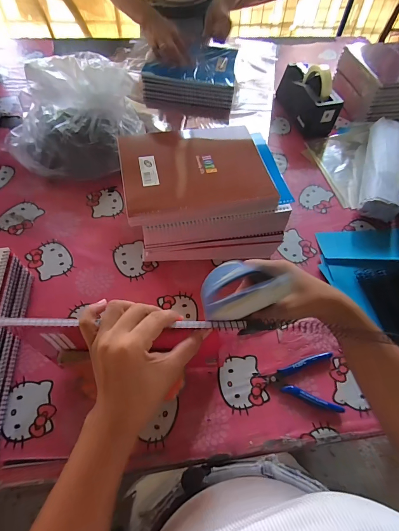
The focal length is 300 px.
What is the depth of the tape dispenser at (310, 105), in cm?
79.5
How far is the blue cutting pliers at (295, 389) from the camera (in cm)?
47.5
